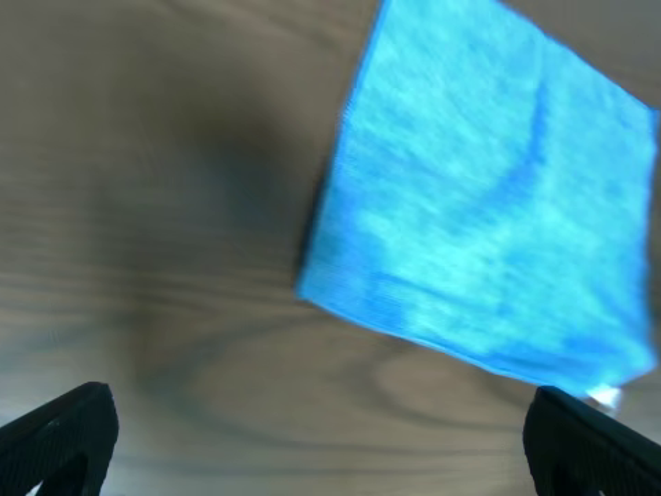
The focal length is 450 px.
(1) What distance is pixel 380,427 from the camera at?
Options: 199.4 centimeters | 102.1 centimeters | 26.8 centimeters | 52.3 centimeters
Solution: 26.8 centimeters
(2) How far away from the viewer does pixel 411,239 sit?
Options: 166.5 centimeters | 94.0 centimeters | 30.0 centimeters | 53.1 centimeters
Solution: 30.0 centimeters
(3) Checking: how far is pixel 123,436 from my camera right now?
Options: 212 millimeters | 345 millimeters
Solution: 212 millimeters
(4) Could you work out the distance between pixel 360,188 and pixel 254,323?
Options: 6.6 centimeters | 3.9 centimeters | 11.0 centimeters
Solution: 11.0 centimeters
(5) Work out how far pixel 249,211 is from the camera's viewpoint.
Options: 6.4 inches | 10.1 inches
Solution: 10.1 inches
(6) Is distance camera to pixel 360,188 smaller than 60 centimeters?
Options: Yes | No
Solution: Yes
